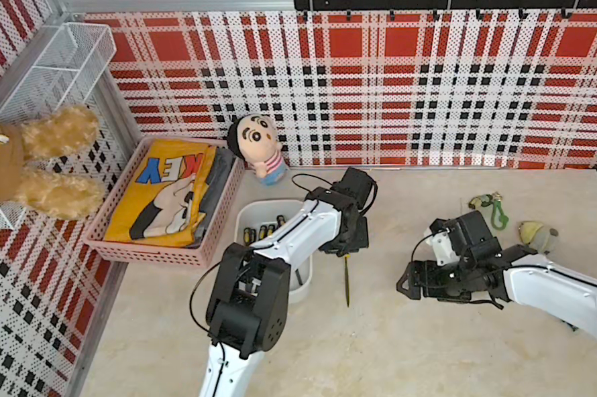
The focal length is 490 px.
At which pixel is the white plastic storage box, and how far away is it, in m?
(251, 213), 1.079 m
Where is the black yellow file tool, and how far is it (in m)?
(345, 268), 1.047 m
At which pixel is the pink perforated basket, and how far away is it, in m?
(158, 199), 1.086 m
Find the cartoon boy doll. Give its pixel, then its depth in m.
(251, 137), 1.103 m
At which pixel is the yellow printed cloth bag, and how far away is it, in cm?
(166, 195), 109.1 cm
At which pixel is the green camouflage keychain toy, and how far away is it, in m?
(475, 202), 1.155 m
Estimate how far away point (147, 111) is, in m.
1.156
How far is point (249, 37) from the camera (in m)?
1.002
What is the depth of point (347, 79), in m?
1.091
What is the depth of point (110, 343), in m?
0.953
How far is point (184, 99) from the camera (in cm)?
113.4
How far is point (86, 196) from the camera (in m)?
0.656
